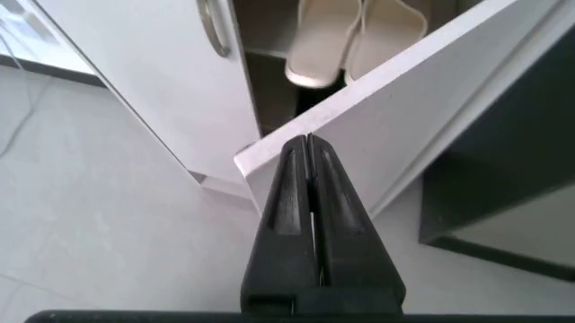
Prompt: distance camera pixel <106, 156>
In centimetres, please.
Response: about 110.8 cm

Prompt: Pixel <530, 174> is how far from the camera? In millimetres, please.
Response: about 489 mm

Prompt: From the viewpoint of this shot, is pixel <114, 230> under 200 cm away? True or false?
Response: true

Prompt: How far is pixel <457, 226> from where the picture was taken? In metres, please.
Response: about 0.698 m

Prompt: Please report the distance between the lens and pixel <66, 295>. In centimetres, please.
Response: about 94.0 cm

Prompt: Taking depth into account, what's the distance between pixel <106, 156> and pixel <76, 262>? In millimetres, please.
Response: about 379 mm

